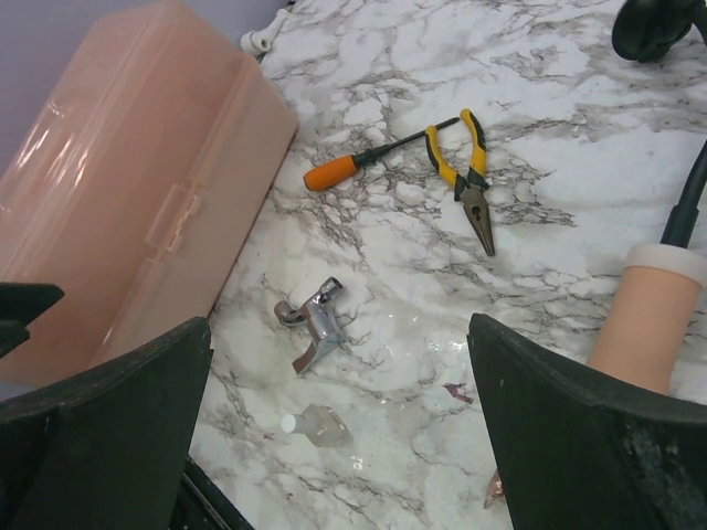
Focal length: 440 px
* **depth of pixel (75,204):** 39.9cm
* **line length pixel (75,204) to pixel (76,150):** 5.4cm
* **range pixel (250,65) to pixel (377,89):** 15.5cm
* **shallower of pixel (76,150) and pixel (377,89):** Pixel (76,150)
* **pixel (133,269) distance from pixel (476,451):** 37.2cm
